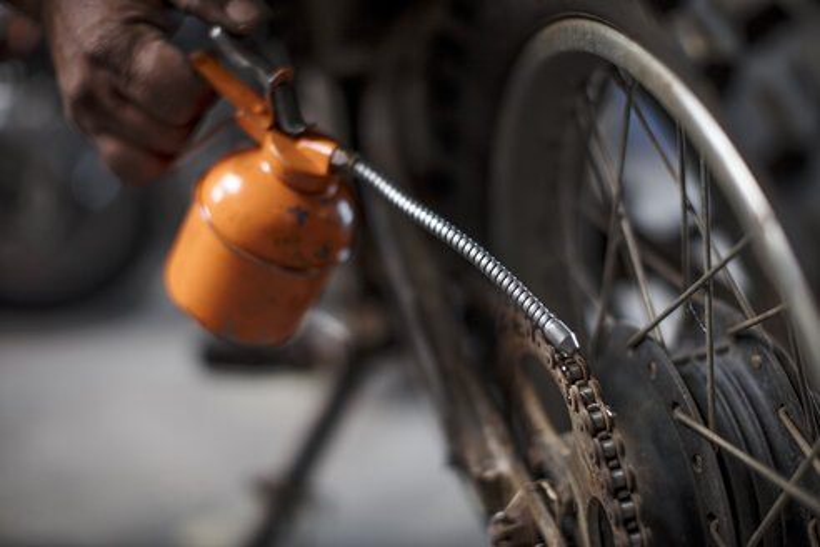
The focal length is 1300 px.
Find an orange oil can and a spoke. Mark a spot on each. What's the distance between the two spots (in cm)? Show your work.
Orange oil can: pixel (259, 227), depth ~ 69.7 cm
Spoke: pixel (710, 296), depth ~ 61.0 cm
Offset across the image ~ 22.5 cm
Depth offset = 69.7 - 61.0 = 8.7 cm
Straight-line distance = sqrt(offset across the image**2 + depth offset**2) = sqrt(22.5**2 + 8.7**2) = 24.1 cm
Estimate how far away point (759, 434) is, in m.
0.61
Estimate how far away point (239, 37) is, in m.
0.70
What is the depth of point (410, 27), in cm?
90.6
